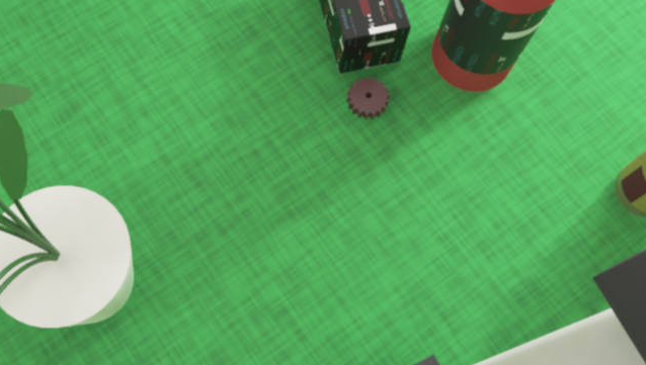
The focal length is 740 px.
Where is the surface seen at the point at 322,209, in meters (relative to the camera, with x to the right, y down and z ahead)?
(-0.001, 0.027, 0.740)

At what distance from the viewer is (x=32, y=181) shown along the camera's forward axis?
2.408 ft

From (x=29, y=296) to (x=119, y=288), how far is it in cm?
7.2

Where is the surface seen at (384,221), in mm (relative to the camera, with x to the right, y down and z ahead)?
(61, 39, 740)

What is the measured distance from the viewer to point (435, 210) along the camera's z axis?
74.6 centimetres

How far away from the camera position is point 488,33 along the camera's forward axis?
0.681 metres

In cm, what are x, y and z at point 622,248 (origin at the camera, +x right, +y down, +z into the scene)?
(29.6, 6.5, 74.4)

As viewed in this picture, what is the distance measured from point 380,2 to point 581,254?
12.55 inches

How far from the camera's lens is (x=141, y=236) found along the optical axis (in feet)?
2.369

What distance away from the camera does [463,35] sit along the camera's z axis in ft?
2.320

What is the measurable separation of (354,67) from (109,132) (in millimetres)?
264

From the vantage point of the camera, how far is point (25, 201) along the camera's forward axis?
61.6cm

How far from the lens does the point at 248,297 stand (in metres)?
0.709

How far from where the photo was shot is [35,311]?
58.8 centimetres

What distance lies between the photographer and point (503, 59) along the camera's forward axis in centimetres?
72.4
